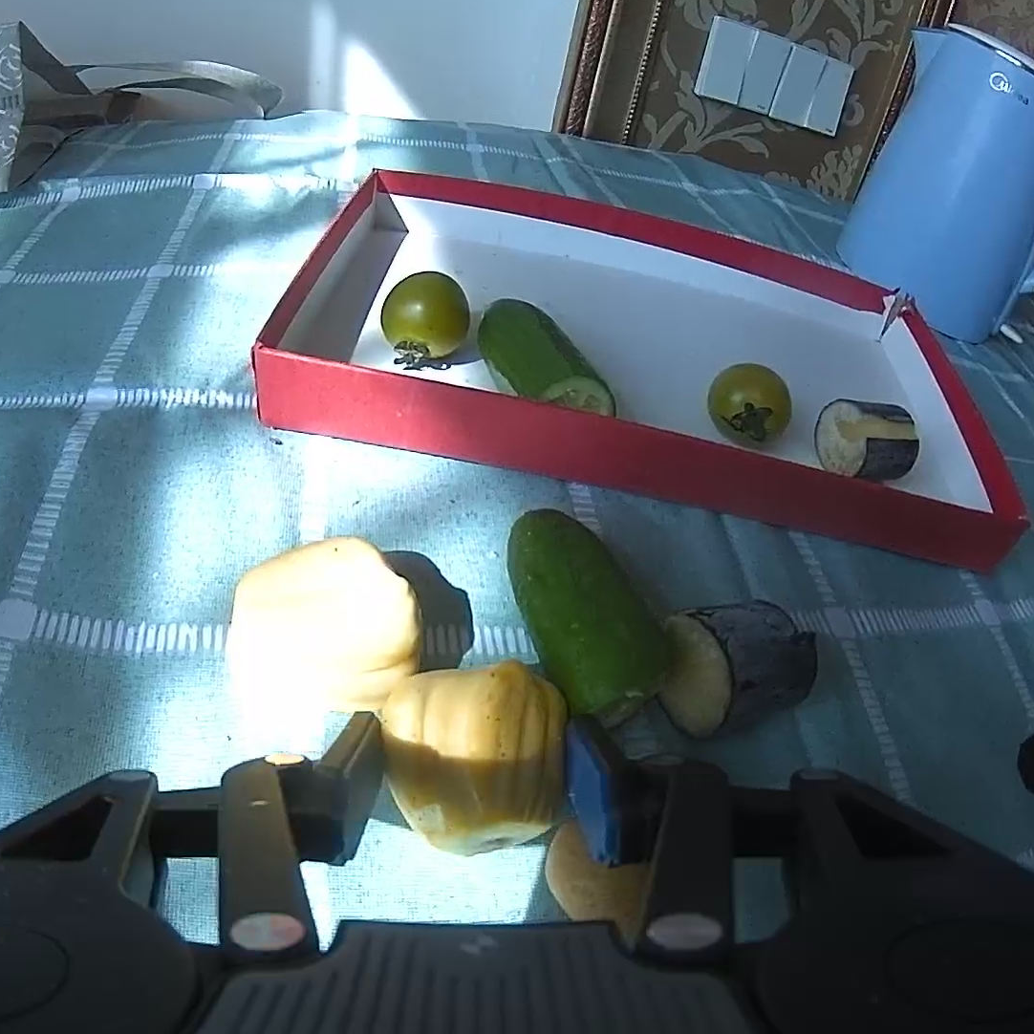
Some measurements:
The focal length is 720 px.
If a line-scan sensor read this frame column by column starting from the left edge, which would it capture first, the blue kettle or the whole cucumber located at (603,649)?
the whole cucumber
If this image were displayed normally, would the blue kettle show up on the right or left half?
right
Does a band rising from the image's bottom edge touch the whole cucumber before it touches the blue kettle?
yes
If they were exactly equal in size, which would fill less of the frame: the whole cucumber or the blue kettle?
the blue kettle
Suppose a laser rangefinder on the camera measures both. Which reflection returns sooner, the whole cucumber or the blue kettle?
the whole cucumber
Scrolling through this picture from its upper end, which of the blue kettle or the whole cucumber do you come across first?
the blue kettle
